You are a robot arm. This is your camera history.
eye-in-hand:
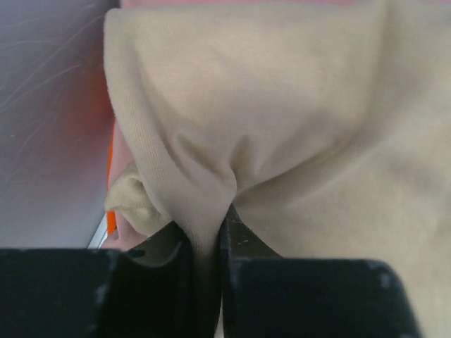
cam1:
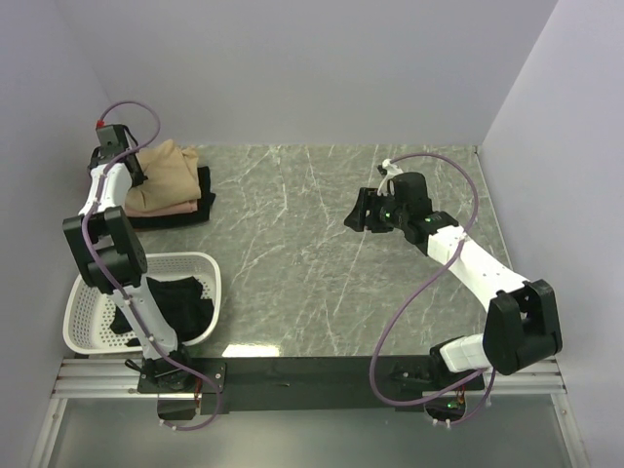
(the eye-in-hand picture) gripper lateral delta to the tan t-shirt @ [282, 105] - 34 millimetres right
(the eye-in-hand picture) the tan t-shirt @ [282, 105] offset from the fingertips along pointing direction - 29 millimetres
